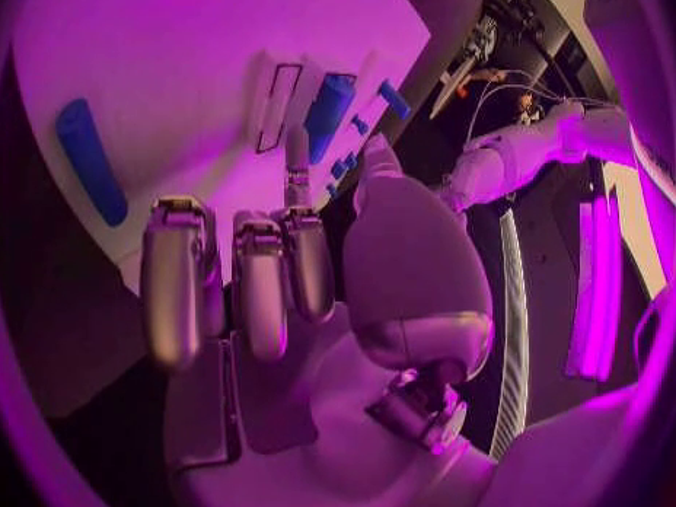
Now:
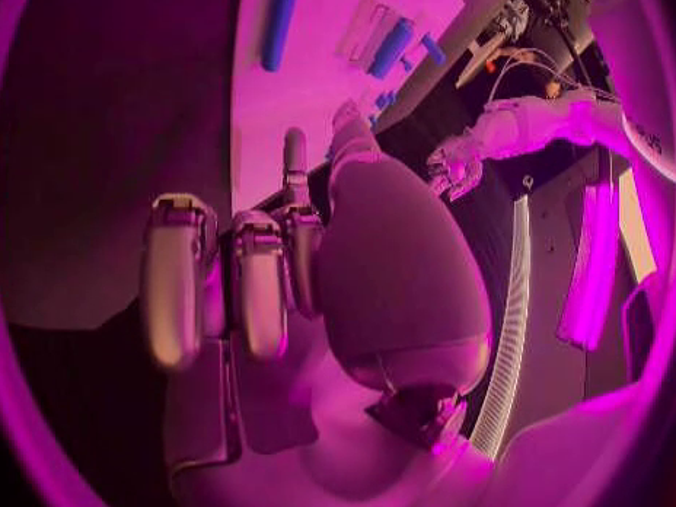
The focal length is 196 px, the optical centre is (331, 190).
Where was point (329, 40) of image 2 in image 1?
[217, 136]
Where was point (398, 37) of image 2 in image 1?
[328, 105]
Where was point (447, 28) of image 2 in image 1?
[411, 68]
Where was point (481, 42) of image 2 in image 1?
[452, 71]
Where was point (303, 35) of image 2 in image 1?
[165, 148]
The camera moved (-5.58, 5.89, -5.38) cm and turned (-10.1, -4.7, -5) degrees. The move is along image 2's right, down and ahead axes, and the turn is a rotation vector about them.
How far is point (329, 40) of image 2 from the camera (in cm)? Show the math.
Same point in image 1: (217, 136)
Lens distortion: too large to triangulate
Estimated depth ≈ 15.7 cm
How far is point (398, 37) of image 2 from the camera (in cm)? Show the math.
Same point in image 1: (328, 105)
Lens distortion: too large to triangulate
Estimated depth ≈ 17.0 cm
